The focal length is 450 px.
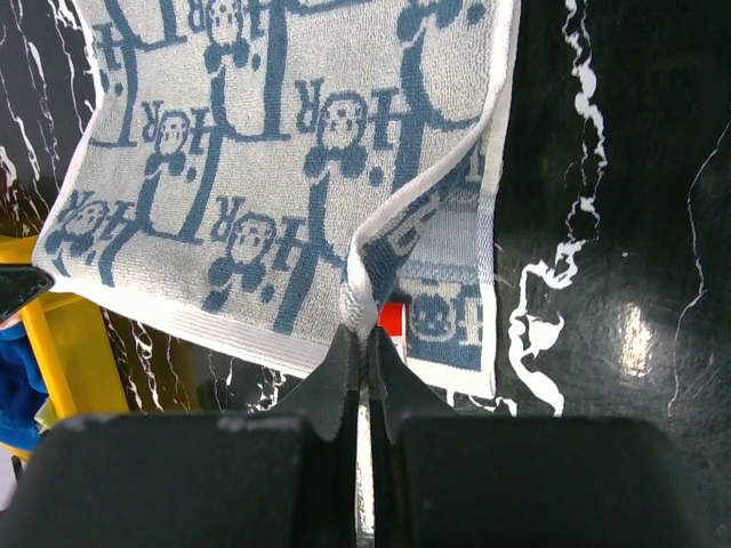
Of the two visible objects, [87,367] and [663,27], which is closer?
[663,27]

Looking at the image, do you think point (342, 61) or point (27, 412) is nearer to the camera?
point (342, 61)

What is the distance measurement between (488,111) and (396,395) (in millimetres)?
123

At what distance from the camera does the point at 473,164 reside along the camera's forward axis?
0.189 metres

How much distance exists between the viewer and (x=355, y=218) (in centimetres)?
18.6

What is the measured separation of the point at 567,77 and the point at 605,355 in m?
0.113

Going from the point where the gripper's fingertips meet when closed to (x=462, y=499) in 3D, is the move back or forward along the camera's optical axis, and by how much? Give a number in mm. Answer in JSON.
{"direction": "back", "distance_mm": 114}

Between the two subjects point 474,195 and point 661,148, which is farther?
point 474,195

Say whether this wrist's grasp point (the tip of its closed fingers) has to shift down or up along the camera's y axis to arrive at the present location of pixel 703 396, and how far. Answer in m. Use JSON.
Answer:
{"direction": "down", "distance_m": 0.027}

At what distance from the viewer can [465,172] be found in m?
0.193

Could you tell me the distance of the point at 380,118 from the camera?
0.188 meters

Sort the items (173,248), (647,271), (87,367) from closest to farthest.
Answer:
(647,271) < (173,248) < (87,367)

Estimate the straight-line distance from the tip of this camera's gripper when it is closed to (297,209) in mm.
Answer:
79

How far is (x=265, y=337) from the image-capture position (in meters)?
0.184

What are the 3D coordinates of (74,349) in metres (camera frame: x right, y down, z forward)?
(-0.253, 0.061, 0.380)

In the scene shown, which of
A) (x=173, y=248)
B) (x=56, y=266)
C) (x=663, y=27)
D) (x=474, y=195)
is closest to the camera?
(x=663, y=27)

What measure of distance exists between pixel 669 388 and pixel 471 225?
10.4cm

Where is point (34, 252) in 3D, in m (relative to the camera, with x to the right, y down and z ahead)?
(-0.187, -0.015, 0.247)

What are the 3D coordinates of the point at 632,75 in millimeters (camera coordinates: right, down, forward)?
(90, -70, 152)

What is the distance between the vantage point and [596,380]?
193 millimetres

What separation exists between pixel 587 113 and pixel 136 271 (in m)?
0.208

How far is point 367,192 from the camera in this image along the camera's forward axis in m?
0.187

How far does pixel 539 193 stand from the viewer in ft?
0.591

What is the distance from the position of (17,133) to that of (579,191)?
44.4 cm

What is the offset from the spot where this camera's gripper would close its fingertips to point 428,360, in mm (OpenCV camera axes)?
(33, 23, 85)

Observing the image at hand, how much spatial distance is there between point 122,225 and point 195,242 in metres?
0.053

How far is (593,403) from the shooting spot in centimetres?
19.7
